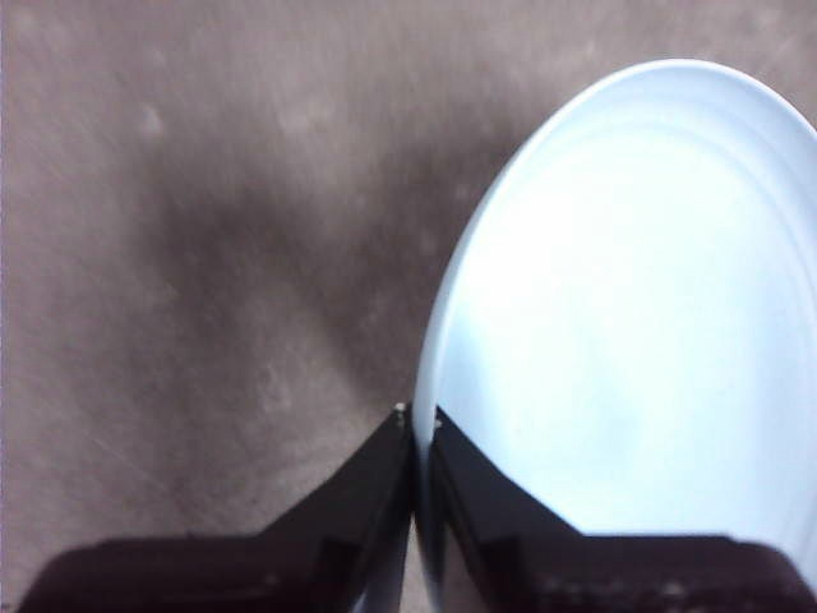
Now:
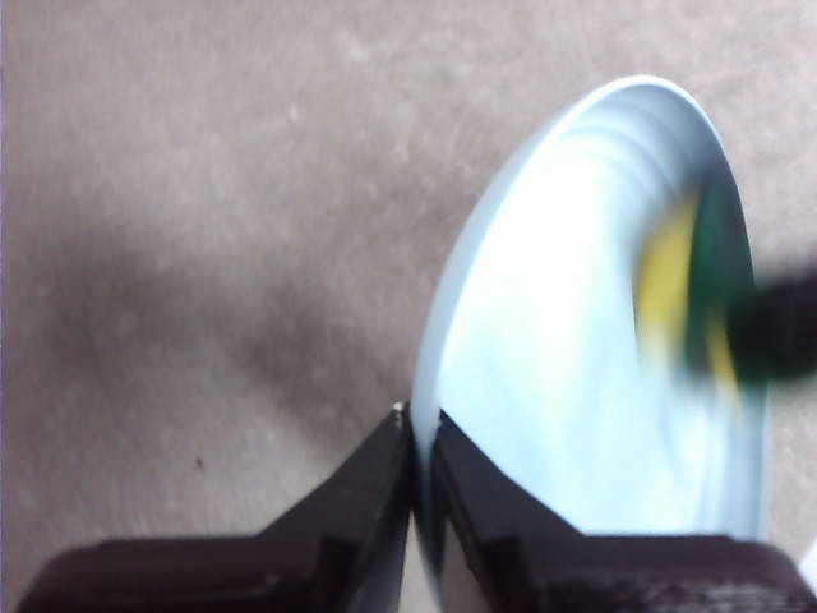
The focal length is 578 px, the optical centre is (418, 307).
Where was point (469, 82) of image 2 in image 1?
[770, 41]
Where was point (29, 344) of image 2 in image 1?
[349, 253]
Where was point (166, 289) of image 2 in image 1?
[462, 221]
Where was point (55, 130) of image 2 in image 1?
[377, 57]
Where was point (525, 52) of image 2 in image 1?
out of view
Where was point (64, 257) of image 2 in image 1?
[379, 178]
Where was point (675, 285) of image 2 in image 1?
out of view
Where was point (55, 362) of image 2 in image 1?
[368, 273]
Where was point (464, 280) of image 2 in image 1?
moved
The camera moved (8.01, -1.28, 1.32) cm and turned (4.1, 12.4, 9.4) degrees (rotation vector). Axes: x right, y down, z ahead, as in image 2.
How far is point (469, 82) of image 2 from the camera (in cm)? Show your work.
Same point in image 1: (770, 41)
Lens distortion: small
Without the rotation = (770, 41) rotated by (-4.1, -12.4, -9.4) degrees = (572, 73)
Shift in x = 572 - 469 = 103 px
Pixels from centre = 572 - 418 = 154 px
Depth = (focal length * move right - pixels from centre * move ahead) / shift = (578 * 8.01 - 154 * 1.32) / 103 = (4629.78 - 203.28) / 103 = 4426.5 / 103 = 43.0 cm
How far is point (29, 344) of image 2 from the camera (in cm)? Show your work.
Same point in image 1: (349, 253)
Lens distortion: small
Without the rotation = (349, 253) rotated by (-4.1, -12.4, -9.4) degrees = (213, 316)
Shift in x = 213 - 29 = 184 px
Pixels from centre = 213 - 418 = -205 px
Depth = (focal length * move right - pixels from centre * move ahead) / shift = (578 * 8.01 - (-205) * 1.32) / 184 = (4629.78 - (-270.6)) / 184 = 4900.38 / 184 = 26.6 cm
